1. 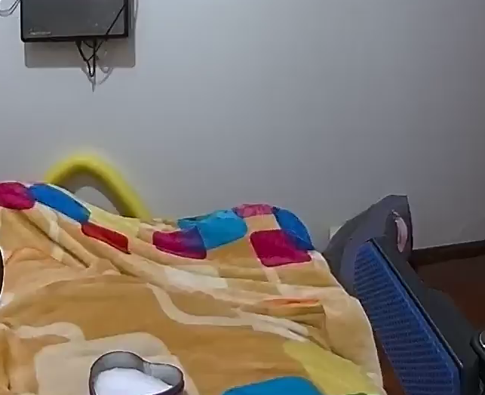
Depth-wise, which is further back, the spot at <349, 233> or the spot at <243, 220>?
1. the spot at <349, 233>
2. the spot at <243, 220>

1

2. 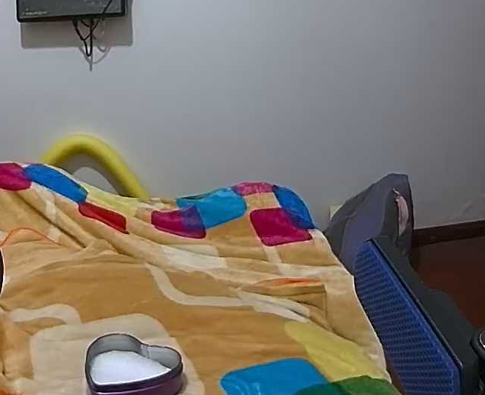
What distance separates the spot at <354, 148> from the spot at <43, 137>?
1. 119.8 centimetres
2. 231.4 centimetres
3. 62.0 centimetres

1

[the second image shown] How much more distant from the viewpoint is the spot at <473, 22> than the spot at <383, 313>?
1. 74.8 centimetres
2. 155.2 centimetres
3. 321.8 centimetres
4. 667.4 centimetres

2

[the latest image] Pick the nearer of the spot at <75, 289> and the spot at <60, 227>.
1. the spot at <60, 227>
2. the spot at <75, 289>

2

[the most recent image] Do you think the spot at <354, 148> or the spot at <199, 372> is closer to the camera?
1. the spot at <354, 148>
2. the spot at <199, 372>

2

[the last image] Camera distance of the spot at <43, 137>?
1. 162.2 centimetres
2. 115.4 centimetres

1

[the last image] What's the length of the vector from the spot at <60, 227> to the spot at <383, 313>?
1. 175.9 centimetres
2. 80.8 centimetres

2

